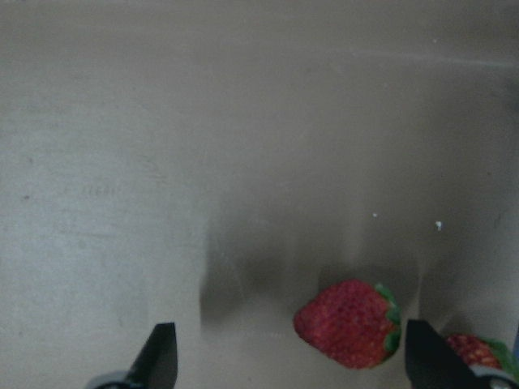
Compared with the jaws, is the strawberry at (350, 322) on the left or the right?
right
